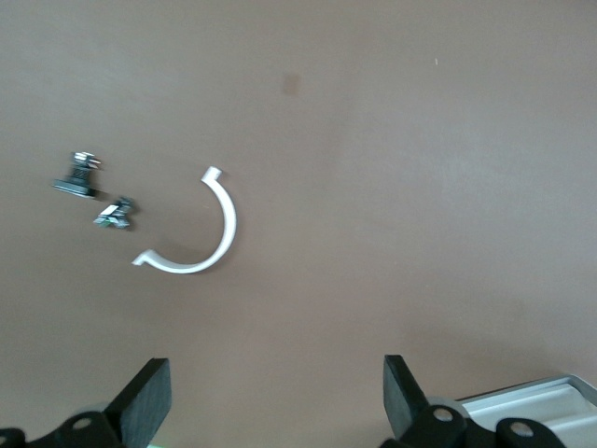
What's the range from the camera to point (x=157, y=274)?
57.9 centimetres
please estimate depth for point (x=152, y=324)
59.3 centimetres
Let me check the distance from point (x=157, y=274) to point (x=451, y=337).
48.7 centimetres
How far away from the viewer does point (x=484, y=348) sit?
58.8 centimetres
